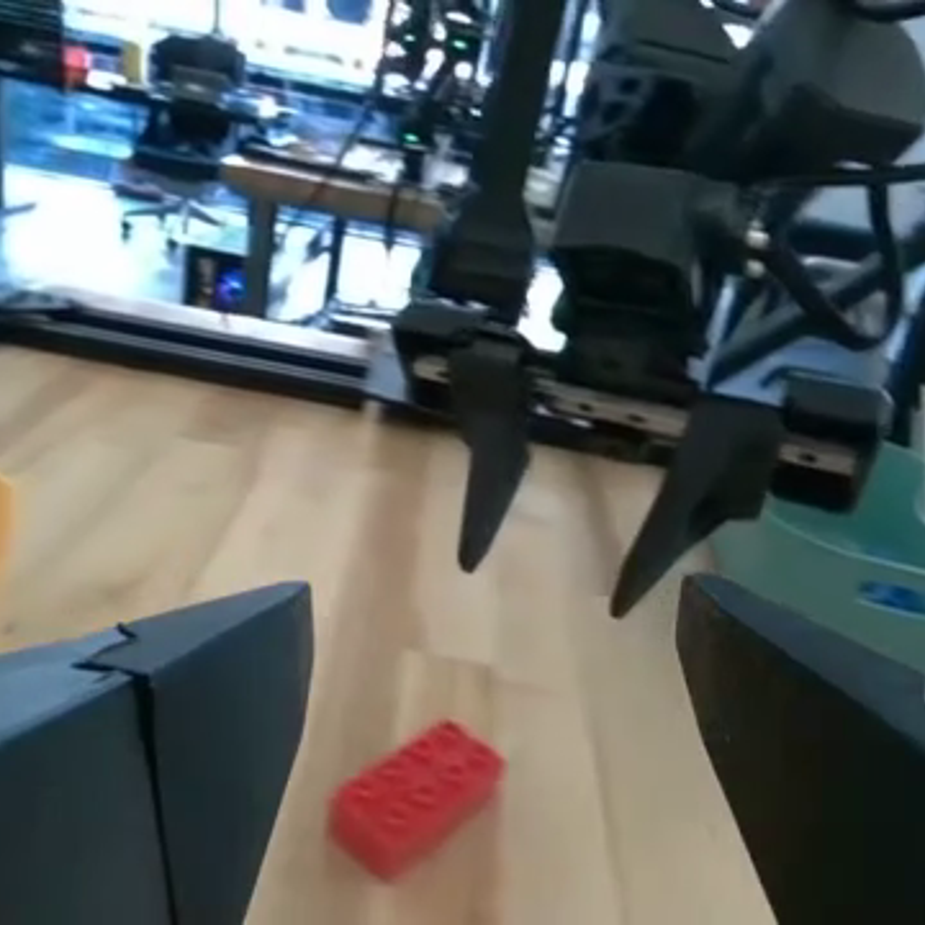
Where does the red block sit laterally compared with the fingertips, in mm?
From here, 9 mm left.
Please estimate how far the red block lies ahead of the gripper tips along its pointing axis. (Unit: mm)
It's 150 mm.
